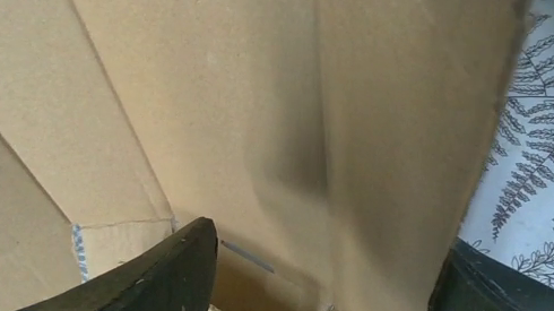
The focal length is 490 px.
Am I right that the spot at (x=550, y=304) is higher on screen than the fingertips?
no

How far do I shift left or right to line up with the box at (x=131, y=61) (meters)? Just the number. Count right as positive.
-0.058

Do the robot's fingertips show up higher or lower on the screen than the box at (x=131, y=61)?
lower

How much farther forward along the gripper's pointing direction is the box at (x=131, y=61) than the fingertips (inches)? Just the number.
1.8

